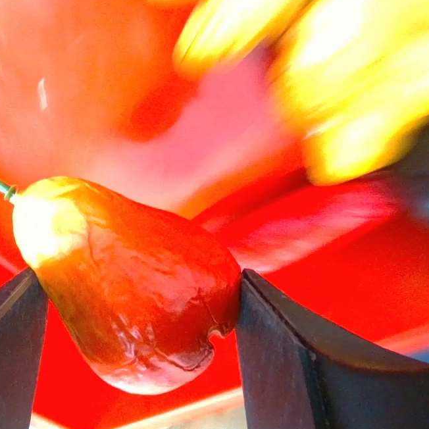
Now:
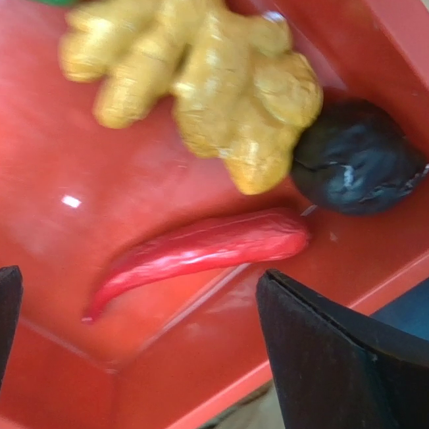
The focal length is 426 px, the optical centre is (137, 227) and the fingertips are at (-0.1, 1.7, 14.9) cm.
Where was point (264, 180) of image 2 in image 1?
[349, 175]
